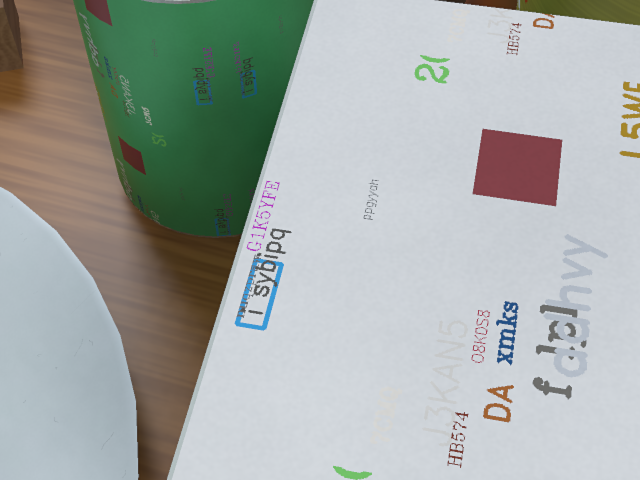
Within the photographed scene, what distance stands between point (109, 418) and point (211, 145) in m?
0.09

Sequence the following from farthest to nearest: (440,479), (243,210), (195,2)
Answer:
(243,210) > (195,2) > (440,479)

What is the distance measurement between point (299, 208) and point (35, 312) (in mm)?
194

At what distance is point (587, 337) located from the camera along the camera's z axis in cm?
14.4

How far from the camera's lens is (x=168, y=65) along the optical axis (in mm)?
296

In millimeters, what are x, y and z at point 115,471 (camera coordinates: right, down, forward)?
(-56, 63, 295)

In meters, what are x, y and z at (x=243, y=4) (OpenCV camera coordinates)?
(-0.020, -0.062, 0.282)

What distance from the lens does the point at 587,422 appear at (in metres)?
0.14

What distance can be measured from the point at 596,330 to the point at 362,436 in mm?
35

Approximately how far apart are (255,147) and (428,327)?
19.0 cm

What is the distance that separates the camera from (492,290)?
14.9cm

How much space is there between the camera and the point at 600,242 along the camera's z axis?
0.15 m

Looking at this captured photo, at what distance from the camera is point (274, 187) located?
16.0cm

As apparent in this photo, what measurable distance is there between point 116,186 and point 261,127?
0.08 metres

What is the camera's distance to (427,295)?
14.8cm

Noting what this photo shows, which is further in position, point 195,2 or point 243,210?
point 243,210

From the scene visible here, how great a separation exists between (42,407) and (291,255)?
183 millimetres

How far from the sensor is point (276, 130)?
0.17 m

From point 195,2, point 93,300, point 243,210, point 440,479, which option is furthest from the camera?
point 243,210

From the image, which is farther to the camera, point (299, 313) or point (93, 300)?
point (93, 300)

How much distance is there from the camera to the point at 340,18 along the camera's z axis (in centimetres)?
18.2

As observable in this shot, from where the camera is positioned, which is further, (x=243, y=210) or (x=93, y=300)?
(x=243, y=210)

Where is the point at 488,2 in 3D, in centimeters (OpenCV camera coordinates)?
(5.6, -7.9, 35.9)
